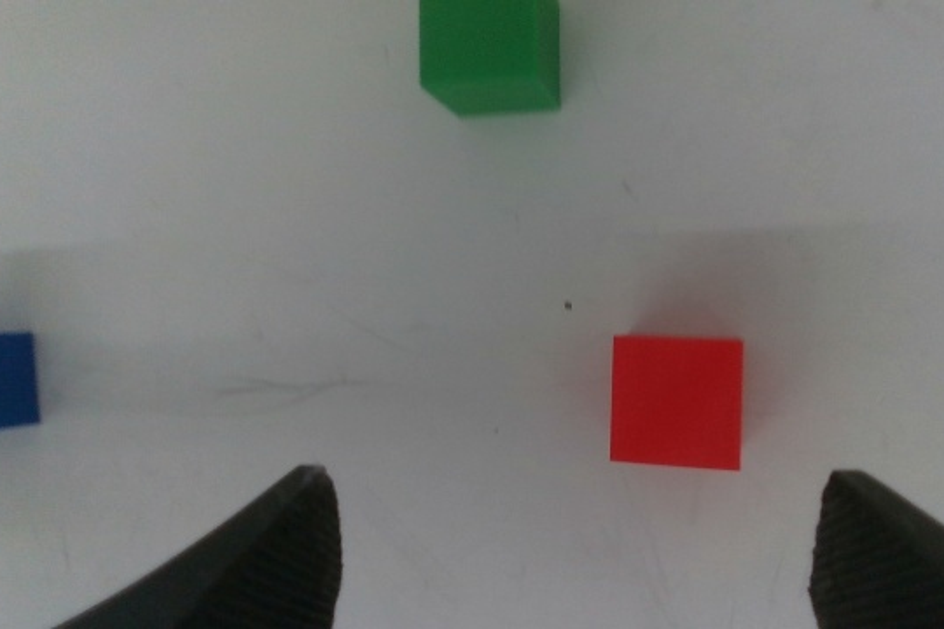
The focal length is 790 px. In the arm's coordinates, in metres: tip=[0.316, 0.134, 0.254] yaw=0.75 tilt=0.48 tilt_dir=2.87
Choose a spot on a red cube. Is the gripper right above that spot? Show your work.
Red cube: pixel (679, 400)
Spot straight below the gripper: (681, 424)
Offset right in the image: about -0.001 m
Offset up in the image: about 0.008 m
Image right, in the arm's axes = (cos(yaw), sin(yaw)) = (cos(0.75), sin(0.75)) = (0.732, 0.682)
Image up, in the arm's axes = (-sin(yaw), cos(yaw)) = (-0.682, 0.732)
Move = offset right * image right + offset up * image up = -0.001 * (0.732, 0.682) + 0.008 * (-0.682, 0.732) = (-0.006, 0.005) m
Goal = tip + move = (0.316, 0.134) + (-0.006, 0.005) = (0.310, 0.139) m
Distance to move = sqrt((-0.006)^2 + 0.005^2) = 0.008 m
Lined up (within 0.02 m)? 0.008 < 0.02, so yes
